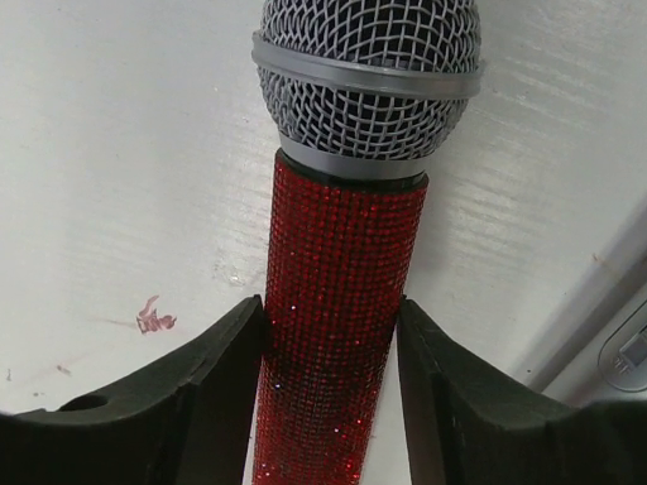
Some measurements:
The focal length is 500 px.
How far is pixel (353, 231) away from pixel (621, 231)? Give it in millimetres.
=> 92
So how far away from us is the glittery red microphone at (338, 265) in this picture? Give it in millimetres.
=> 118
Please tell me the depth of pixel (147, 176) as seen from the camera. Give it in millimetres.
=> 160
